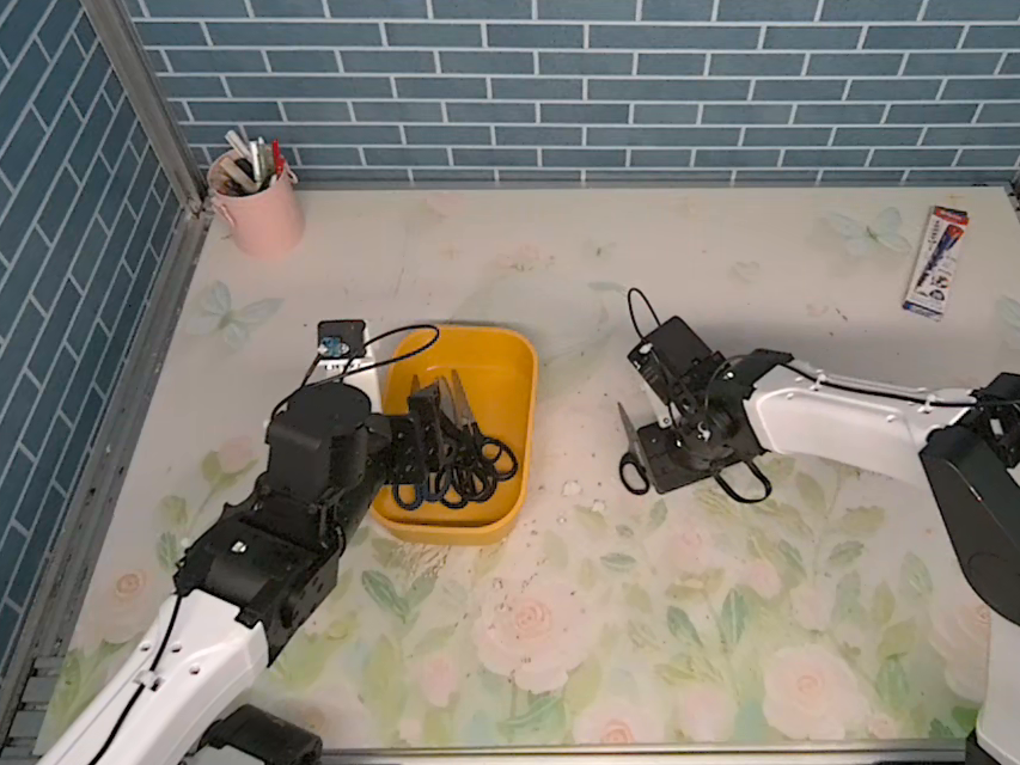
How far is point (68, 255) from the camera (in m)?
0.981
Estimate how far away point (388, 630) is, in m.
0.856
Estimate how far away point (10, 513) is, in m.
0.878
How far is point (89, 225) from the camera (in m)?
1.020
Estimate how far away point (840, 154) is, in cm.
123.2
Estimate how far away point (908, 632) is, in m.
0.857
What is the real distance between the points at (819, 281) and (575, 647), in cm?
55.1
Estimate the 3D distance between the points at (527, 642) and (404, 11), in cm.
71.7
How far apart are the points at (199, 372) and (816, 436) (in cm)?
74.7
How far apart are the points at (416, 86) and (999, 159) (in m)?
0.819
